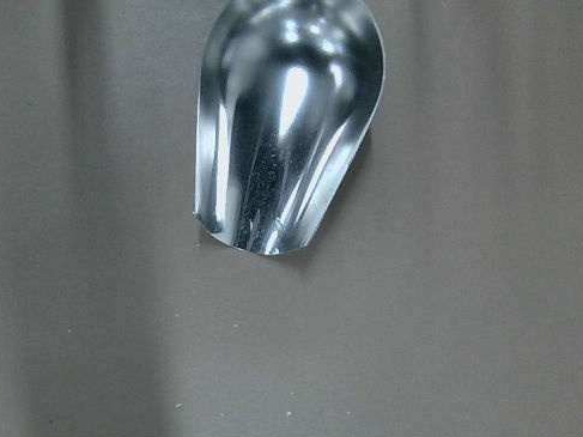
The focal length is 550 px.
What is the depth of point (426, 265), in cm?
32.8
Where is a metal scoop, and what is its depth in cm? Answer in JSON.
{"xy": [293, 68], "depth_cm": 29.7}
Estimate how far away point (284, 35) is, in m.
0.294
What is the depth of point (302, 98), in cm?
29.9
